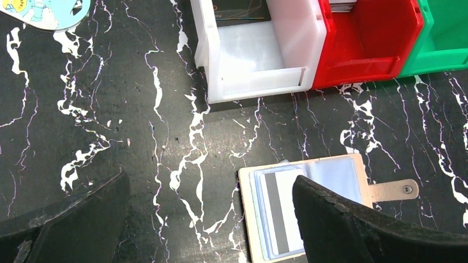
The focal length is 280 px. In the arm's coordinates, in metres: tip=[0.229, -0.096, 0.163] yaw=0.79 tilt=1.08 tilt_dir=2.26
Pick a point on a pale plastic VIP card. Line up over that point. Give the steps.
Pale plastic VIP card: pixel (52, 10)
Going straight down, the gripper lands at: (182, 190)
Offset right in the picture ~ -0.149 m
Offset up in the picture ~ 0.193 m
Picture right, in the arm's axes = (cos(yaw), sin(yaw)) = (cos(0.79), sin(0.79)) = (0.704, 0.710)
Picture up, in the arm's axes = (-sin(yaw), cos(yaw)) = (-0.710, 0.704)
Move = offset right * picture right + offset up * picture up = -0.149 * (0.704, 0.710) + 0.193 * (-0.710, 0.704) = (-0.242, 0.030) m
Goal = tip + move = (0.229, -0.096) + (-0.242, 0.030) = (-0.013, -0.066) m
Distance to move = sqrt((-0.242)**2 + 0.030**2) = 0.244 m
Already lined up (within 0.02 m)? 0.244 >= 0.02, so no
